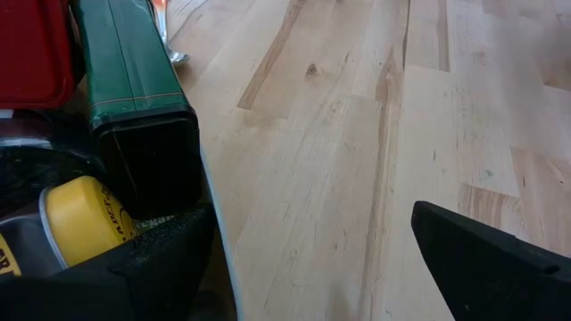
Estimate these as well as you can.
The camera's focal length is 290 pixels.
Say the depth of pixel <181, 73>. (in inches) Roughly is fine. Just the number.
10
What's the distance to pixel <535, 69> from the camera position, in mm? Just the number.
290
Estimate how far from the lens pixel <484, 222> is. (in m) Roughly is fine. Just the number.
0.19
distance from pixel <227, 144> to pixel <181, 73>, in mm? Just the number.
93
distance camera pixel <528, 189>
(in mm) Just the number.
209
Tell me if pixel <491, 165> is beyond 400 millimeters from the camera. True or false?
false
